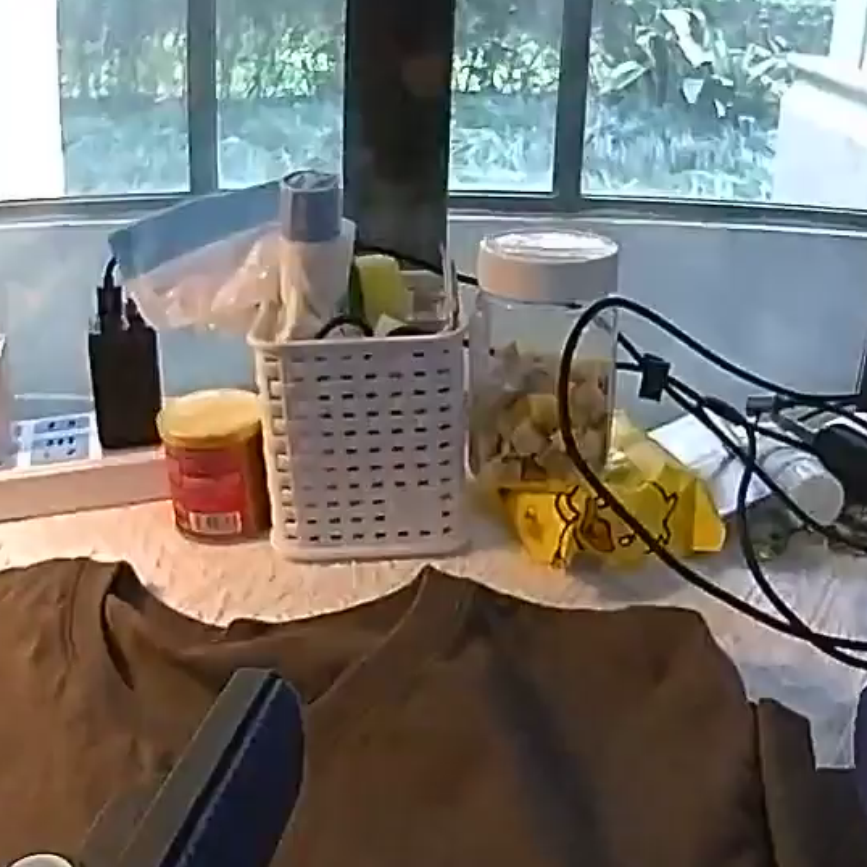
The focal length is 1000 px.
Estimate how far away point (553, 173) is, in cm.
59.8
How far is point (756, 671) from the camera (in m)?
0.403
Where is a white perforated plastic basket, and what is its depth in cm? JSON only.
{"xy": [363, 421], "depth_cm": 44.1}
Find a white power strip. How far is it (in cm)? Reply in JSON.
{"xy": [58, 464], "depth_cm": 48.0}
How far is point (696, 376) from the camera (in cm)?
62.3
